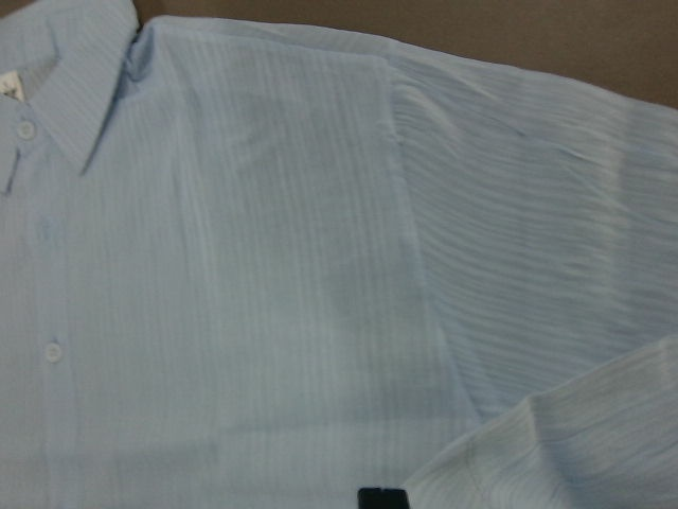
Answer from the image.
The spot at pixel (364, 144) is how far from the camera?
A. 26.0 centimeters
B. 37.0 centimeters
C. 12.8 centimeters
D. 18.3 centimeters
A
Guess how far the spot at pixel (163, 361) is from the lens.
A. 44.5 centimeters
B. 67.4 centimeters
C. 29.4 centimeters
C
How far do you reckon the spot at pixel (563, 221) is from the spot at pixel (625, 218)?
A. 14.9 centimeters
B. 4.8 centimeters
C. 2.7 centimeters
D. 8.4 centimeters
C
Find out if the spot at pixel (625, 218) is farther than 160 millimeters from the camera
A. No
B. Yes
B
